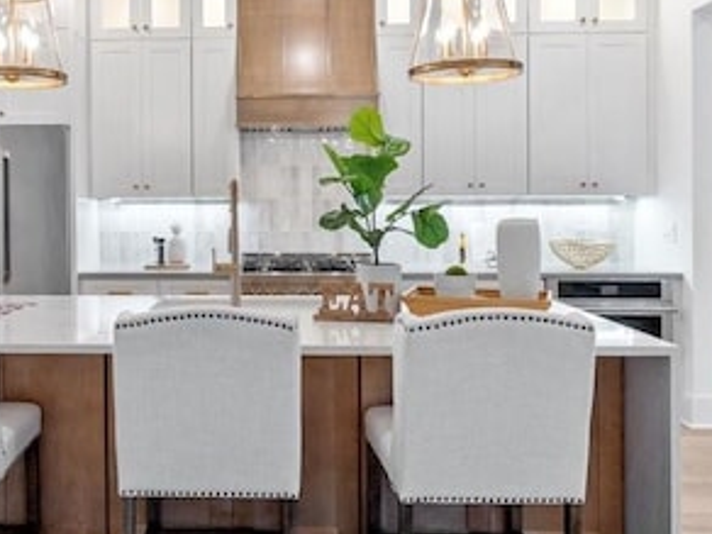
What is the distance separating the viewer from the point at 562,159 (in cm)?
541

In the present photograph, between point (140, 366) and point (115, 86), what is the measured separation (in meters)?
3.34

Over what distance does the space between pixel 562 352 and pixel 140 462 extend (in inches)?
45.7

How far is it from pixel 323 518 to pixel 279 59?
3.14 metres

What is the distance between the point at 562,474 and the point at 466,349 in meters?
0.43

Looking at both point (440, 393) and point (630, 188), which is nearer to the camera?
point (440, 393)

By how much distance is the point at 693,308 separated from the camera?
517cm

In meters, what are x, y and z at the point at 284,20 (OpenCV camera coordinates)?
(-0.46, -1.55, 5.12)

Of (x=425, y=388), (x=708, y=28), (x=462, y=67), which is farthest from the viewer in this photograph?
(x=708, y=28)

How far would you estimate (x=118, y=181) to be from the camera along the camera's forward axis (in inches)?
200

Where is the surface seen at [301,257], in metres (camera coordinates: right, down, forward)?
(-0.37, -0.07, 5.41)

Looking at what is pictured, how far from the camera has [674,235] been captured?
5290 mm

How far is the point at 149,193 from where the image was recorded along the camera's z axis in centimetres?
513

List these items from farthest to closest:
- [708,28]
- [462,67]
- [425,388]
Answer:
1. [708,28]
2. [462,67]
3. [425,388]

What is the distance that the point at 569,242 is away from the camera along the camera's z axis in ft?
17.6

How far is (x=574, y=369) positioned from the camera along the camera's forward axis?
227 cm

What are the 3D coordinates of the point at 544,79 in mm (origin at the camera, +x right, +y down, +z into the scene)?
(1157, -1182, 5366)

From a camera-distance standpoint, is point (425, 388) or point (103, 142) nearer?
point (425, 388)

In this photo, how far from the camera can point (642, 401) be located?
279 cm

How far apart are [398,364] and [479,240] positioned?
3.53m

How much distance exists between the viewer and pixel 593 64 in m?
5.39

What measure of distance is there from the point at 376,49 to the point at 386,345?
120 inches

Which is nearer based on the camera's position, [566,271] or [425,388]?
[425,388]
